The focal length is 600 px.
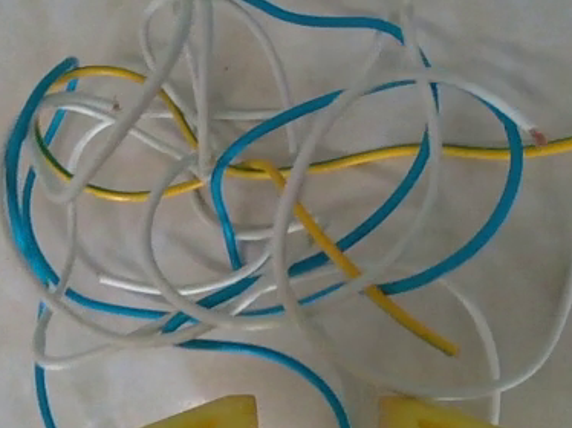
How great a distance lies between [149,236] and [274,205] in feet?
0.088

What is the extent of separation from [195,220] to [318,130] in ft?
0.108

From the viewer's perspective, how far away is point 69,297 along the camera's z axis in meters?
0.137

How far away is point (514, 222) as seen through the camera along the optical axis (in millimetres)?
100

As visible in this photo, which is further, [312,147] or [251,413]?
[312,147]

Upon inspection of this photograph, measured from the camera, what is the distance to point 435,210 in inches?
4.15

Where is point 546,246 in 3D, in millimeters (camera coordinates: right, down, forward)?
(43, 5, 97)

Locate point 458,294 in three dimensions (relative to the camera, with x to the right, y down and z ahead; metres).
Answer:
(0.029, 0.013, 0.100)

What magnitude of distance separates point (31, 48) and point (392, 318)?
0.111m

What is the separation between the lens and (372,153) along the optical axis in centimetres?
10.9

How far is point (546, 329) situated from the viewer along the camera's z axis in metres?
0.096

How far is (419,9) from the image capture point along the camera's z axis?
0.110m

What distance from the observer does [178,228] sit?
5.02 inches

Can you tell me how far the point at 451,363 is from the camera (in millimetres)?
102

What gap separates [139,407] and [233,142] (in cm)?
5.8

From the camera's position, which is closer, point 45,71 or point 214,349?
point 214,349

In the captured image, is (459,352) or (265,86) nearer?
(459,352)
